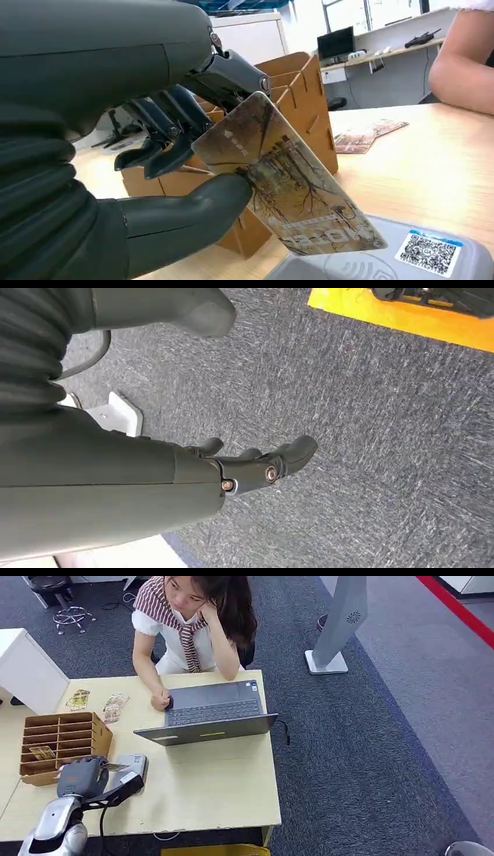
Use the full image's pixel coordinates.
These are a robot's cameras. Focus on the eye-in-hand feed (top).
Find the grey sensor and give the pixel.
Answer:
[402, 257]

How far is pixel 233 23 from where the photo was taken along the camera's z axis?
52.0 cm

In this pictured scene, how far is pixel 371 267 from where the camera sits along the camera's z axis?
141mm

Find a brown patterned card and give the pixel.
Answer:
(285,187)

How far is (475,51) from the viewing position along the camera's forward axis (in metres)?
0.435

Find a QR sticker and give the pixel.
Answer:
[428,252]

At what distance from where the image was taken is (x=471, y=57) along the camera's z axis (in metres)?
0.439

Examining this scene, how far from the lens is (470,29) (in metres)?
0.432

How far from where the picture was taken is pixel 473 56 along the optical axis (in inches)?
17.24

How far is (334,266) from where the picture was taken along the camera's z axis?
0.493ft
